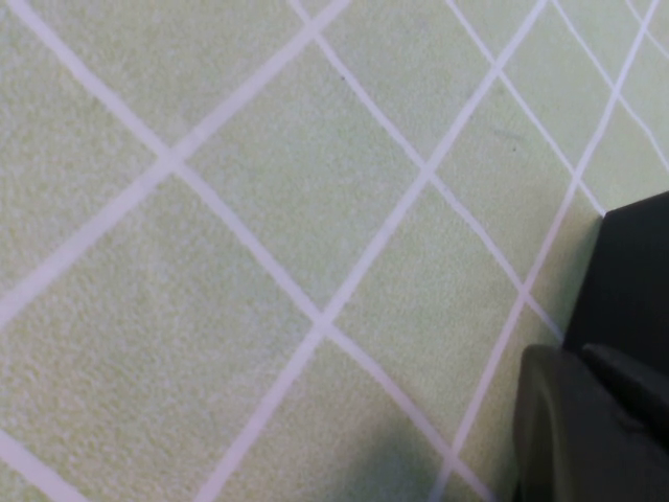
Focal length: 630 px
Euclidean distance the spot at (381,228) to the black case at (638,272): 0.07 m
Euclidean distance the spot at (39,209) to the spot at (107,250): 0.01 m
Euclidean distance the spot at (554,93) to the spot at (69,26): 0.13 m
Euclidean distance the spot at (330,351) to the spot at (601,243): 0.10 m
